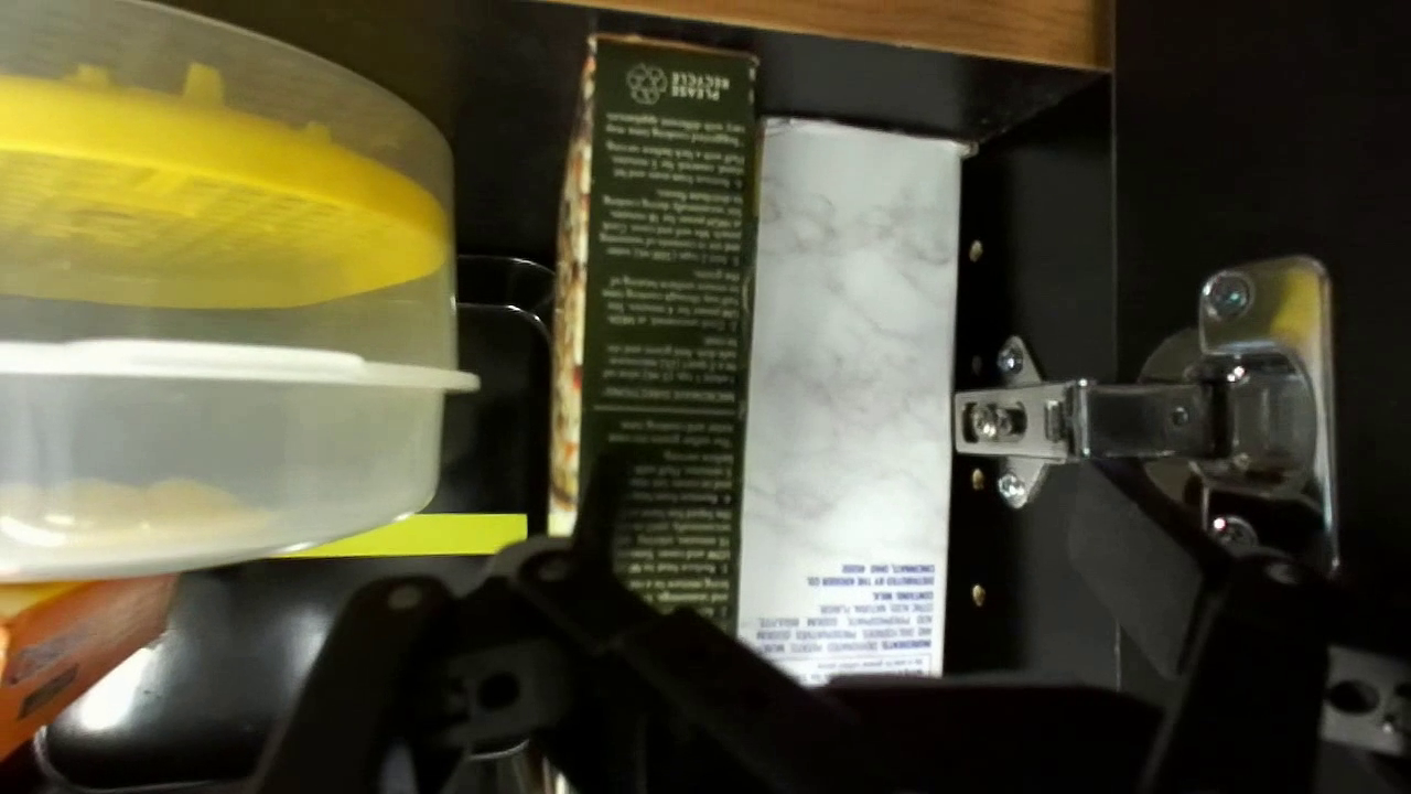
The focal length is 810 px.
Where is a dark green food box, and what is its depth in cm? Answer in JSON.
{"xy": [672, 320], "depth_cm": 16.8}
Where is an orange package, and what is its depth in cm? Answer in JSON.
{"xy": [76, 651], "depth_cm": 22.6}
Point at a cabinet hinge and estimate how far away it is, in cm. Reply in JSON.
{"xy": [1014, 424], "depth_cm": 17.8}
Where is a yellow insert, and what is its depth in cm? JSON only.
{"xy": [221, 221], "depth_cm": 16.7}
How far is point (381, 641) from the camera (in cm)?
9.7
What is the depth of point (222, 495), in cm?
16.9
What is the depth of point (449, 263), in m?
0.23
